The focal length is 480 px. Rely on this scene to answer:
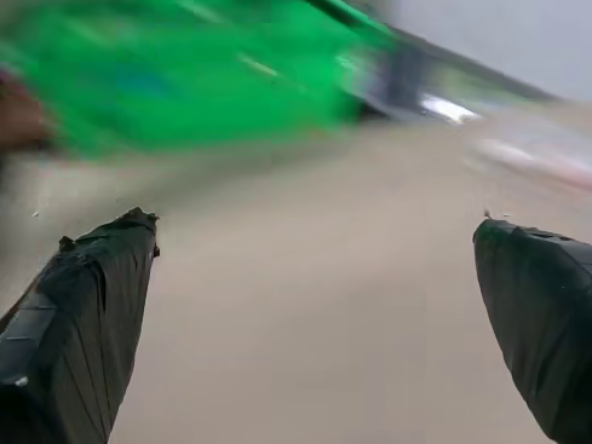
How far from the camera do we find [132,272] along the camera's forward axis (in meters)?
0.087

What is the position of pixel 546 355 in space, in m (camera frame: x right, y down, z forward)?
(0.039, 0.021, 0.078)

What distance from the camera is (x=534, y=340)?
0.267ft

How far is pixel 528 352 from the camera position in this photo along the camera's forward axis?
0.273ft

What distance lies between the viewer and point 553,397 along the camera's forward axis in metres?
0.077

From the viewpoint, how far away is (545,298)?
3.05 inches

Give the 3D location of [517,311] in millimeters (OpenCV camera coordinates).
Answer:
(39, 16, 87)

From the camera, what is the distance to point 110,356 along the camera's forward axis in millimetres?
75

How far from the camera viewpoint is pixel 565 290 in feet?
0.239

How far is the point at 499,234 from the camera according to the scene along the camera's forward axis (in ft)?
0.317

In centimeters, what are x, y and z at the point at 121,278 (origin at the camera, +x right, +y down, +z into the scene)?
(-3.0, 1.0, 8.1)

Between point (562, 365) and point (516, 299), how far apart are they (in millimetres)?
15

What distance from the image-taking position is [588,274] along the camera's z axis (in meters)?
0.073
